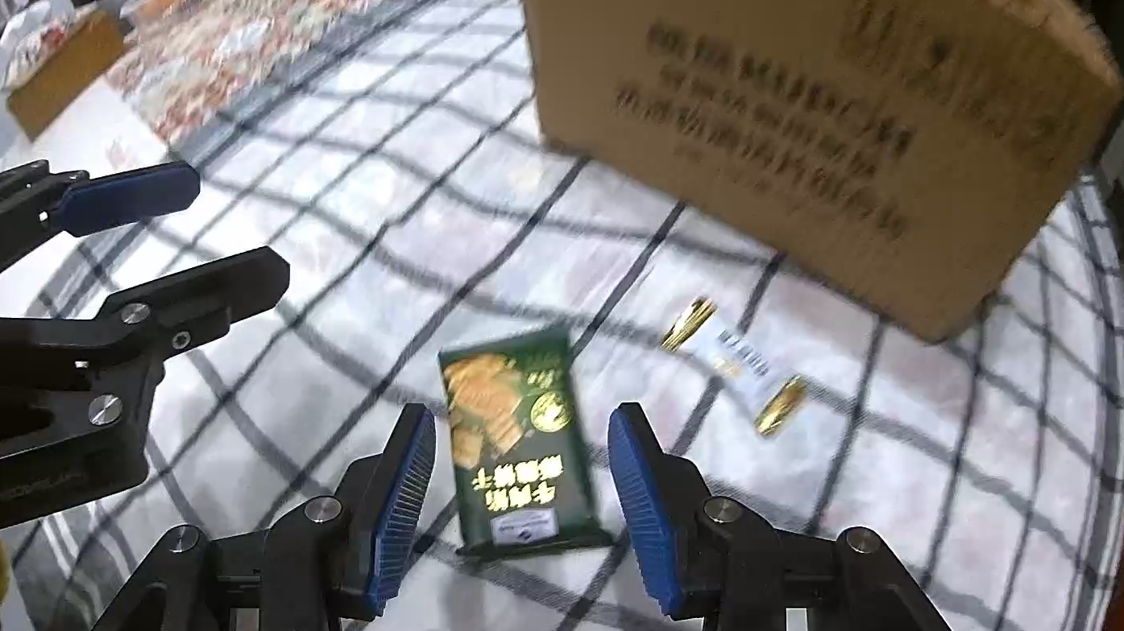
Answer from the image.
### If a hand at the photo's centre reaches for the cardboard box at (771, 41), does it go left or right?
Right.

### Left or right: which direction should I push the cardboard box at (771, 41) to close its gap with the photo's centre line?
Left.

